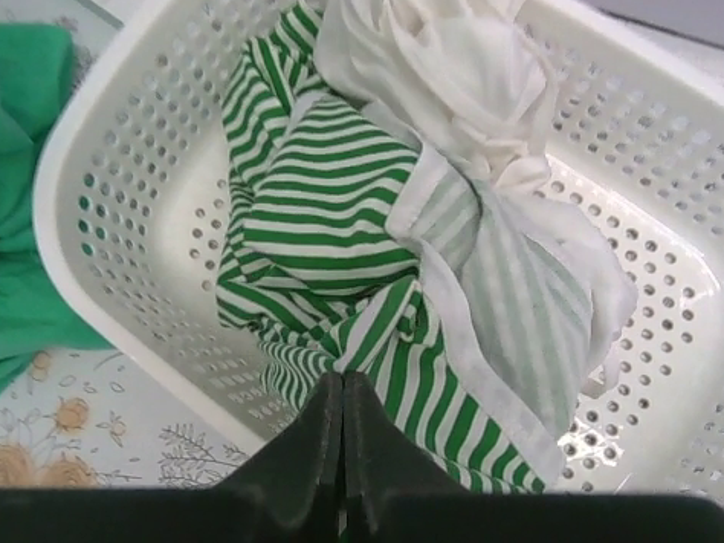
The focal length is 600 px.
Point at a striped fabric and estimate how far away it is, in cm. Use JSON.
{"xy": [371, 262], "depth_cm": 24.0}
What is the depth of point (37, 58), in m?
0.34
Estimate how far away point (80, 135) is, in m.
0.28
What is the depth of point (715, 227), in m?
0.31
